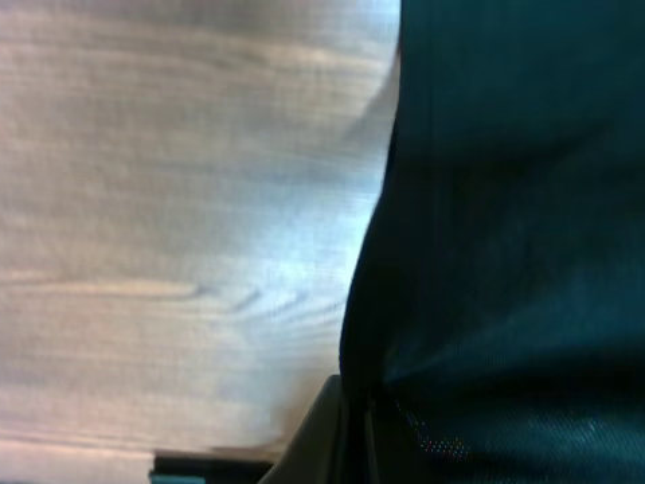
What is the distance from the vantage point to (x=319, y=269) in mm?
295

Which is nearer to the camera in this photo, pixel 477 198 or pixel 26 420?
pixel 477 198

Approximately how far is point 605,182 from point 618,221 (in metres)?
0.03

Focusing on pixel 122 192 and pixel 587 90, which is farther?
pixel 122 192

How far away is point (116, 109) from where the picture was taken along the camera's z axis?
9.75 inches

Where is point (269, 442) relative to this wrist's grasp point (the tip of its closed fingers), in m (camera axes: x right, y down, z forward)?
(-0.054, 0.148, 0.304)

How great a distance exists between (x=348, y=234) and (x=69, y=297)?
205mm

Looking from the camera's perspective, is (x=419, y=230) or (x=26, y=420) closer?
(x=419, y=230)

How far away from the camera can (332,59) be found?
0.741 ft

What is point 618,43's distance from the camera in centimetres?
21.7

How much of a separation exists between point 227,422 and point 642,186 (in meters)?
0.36

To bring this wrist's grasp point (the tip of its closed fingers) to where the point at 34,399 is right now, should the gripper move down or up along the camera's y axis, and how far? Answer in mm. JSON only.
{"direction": "down", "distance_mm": 99}

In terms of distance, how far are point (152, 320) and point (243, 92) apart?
0.18 meters

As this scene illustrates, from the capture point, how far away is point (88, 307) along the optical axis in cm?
32.6

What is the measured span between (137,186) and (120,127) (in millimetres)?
36

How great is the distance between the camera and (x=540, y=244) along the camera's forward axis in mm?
263

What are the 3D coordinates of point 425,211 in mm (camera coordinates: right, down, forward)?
(65, -19, 269)

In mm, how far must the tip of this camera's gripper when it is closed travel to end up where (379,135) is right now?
178

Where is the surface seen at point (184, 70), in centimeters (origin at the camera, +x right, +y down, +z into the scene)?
(-7.2, -9.0, 23.4)

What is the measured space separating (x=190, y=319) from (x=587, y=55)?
303mm

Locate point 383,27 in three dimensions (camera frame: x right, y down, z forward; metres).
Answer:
(0.031, -0.107, 0.216)

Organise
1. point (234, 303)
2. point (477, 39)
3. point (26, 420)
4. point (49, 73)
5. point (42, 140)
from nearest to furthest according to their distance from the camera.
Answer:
point (477, 39) → point (49, 73) → point (42, 140) → point (234, 303) → point (26, 420)

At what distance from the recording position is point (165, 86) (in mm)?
239

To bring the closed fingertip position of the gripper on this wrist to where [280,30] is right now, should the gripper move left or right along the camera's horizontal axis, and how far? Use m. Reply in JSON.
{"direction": "left", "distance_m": 0.028}

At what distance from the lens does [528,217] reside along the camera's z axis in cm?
26.0

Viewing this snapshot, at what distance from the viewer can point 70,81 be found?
24.2 cm

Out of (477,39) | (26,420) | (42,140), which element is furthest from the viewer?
(26,420)
